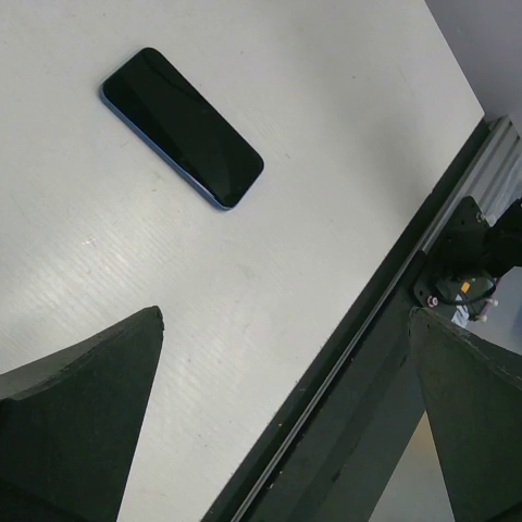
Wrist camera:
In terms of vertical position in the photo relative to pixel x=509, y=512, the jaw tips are further up.
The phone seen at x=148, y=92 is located 0.290 metres from the end effector's fingertips.
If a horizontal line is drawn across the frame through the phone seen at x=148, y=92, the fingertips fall below it.
